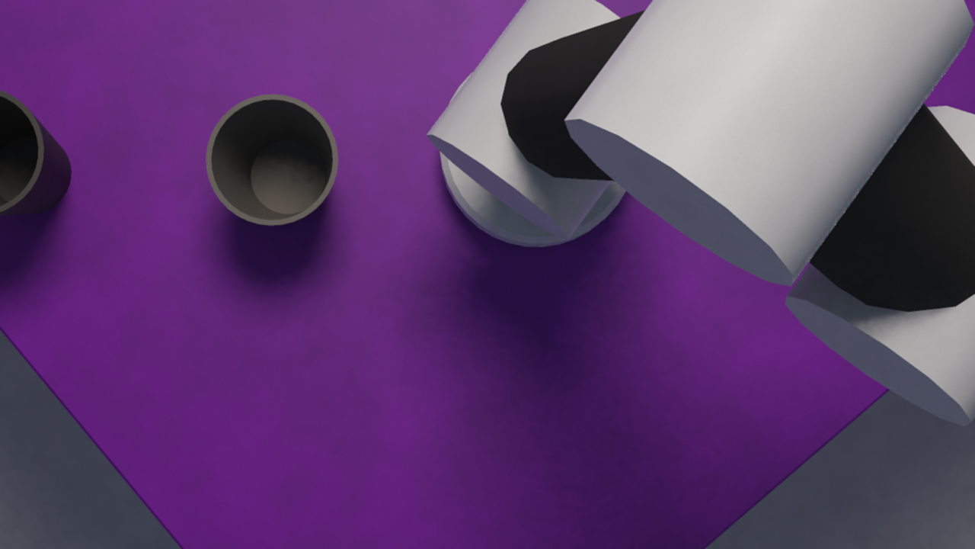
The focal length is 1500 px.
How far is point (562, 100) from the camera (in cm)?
62.3
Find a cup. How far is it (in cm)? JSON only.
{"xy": [272, 159], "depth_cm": 93.9}
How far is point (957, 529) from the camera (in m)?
1.846
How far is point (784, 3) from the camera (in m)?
0.453
